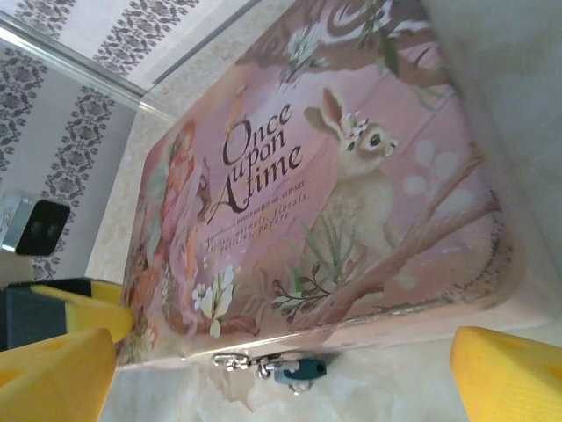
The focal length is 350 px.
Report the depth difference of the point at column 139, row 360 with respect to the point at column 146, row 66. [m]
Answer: About -0.495m
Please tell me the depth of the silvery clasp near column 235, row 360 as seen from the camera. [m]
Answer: About 0.157m
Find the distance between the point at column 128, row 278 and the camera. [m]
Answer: About 0.250m
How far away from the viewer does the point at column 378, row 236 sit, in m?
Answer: About 0.108m
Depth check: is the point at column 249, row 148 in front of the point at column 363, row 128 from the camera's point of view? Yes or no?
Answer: No
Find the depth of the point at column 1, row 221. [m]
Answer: About 0.230m
